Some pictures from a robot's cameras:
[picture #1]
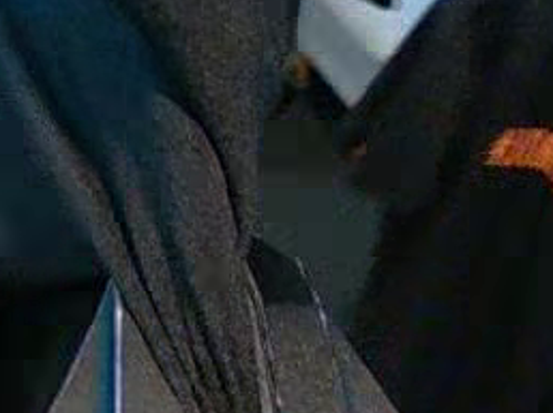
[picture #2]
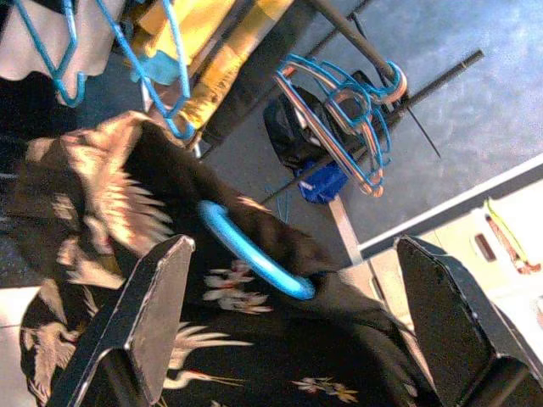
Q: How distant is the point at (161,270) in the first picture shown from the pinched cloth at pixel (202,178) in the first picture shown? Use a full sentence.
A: The distance separating the pinched cloth at pixel (202,178) in the first picture shown and the point at (161,270) in the first picture shown is roughly 1.1cm.
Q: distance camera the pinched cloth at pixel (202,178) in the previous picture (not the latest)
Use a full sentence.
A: From the lens, the pinched cloth at pixel (202,178) in the previous picture (not the latest) is about 8.8cm away.
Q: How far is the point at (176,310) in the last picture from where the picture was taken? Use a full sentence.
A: The point at (176,310) in the last picture is at a depth of 9.3cm.
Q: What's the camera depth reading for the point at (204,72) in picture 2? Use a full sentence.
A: The point at (204,72) in picture 2 appears at a camera distance of 49.2cm.
